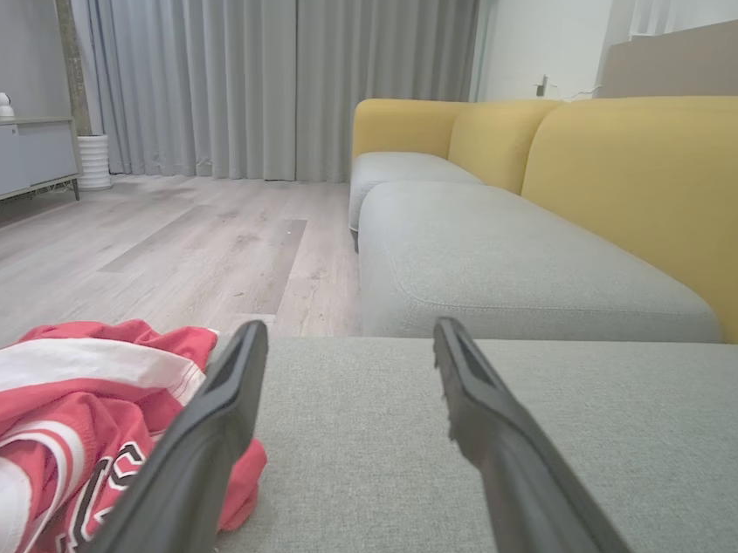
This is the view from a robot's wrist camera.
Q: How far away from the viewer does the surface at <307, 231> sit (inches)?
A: 88.1
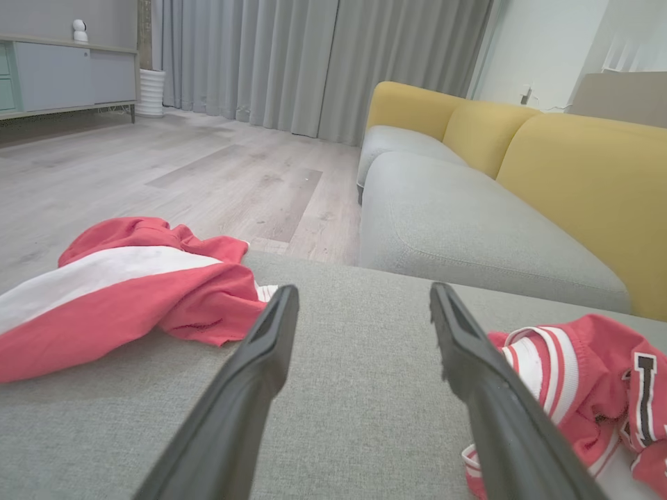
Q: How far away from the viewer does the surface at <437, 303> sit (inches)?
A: 3.6
